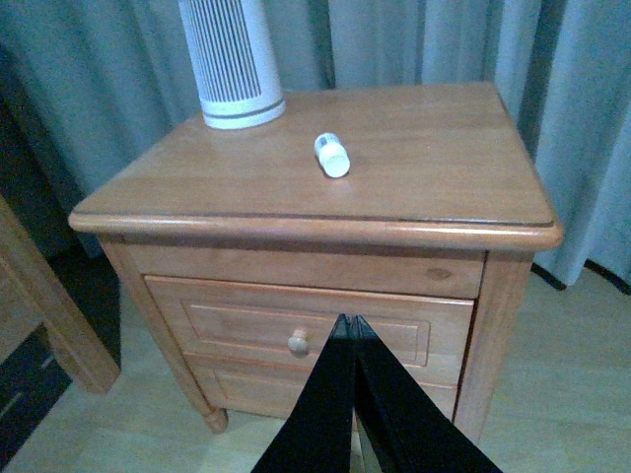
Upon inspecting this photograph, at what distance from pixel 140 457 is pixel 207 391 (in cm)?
22.6

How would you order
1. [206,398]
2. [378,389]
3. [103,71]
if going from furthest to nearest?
1. [103,71]
2. [206,398]
3. [378,389]

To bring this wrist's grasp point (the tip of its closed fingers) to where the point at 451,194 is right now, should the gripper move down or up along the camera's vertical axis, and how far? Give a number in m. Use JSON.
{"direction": "up", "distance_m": 0.066}

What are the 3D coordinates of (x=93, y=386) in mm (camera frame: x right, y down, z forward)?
(-472, 309, 826)

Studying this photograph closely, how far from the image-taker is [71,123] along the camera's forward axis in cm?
88.1

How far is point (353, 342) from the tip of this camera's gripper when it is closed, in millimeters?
15

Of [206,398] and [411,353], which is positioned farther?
[206,398]

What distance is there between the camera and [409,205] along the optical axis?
35.5cm

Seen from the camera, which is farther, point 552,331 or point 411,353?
point 552,331

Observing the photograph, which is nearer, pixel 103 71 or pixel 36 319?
pixel 36 319

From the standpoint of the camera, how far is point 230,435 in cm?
73.1

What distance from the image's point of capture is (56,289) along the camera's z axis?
69.5 centimetres

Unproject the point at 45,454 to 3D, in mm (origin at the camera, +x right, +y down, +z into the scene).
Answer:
(-517, 410, 745)

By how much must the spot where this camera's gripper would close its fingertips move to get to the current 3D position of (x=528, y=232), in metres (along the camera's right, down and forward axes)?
(0.164, -0.030, 0.214)

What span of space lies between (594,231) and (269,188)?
2.437 feet

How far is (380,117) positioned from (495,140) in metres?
0.162

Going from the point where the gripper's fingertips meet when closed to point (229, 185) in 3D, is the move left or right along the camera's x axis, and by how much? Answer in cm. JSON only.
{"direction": "left", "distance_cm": 10.3}

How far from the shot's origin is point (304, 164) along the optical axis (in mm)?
453

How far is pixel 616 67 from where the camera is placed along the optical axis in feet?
2.173

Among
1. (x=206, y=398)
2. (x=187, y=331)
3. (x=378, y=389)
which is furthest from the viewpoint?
(x=206, y=398)

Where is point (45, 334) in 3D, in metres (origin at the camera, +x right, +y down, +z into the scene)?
(-0.497, 0.172, 0.716)

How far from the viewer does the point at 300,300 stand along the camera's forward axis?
17.47 inches

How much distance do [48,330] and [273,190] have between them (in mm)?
573

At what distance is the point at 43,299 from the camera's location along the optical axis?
671 millimetres

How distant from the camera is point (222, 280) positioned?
46.2cm

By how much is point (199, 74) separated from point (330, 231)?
0.349m

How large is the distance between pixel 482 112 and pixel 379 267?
0.285 m
